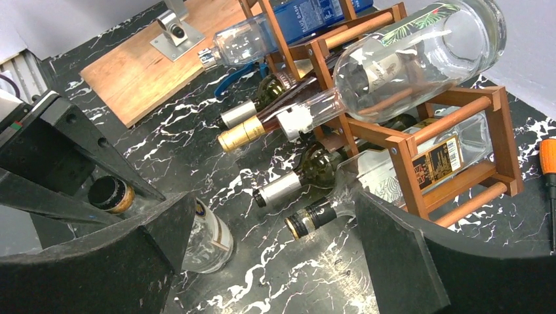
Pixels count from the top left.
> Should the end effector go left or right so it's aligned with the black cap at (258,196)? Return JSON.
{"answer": "left"}
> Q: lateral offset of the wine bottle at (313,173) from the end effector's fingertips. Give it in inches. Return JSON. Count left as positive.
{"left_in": -2.2}
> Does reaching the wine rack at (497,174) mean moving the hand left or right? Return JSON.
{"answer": "right"}
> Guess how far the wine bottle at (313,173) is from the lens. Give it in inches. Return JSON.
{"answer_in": 16.3}
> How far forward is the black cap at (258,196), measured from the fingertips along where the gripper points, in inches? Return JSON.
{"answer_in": 5.5}
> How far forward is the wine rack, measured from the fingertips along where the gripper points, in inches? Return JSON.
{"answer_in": 4.3}
